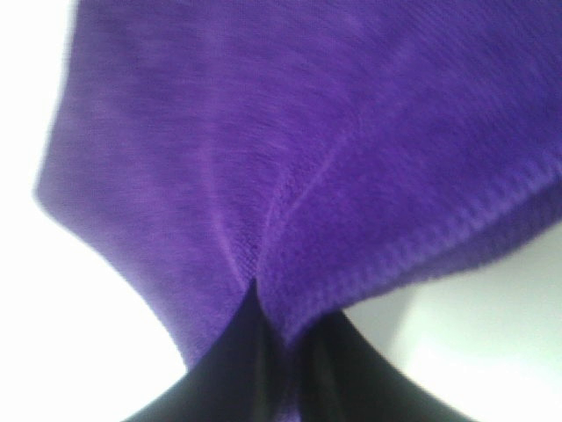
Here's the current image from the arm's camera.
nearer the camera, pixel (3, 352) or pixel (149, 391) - pixel (149, 391)
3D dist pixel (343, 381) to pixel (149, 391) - 17.6 cm
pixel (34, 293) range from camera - 24.2 cm
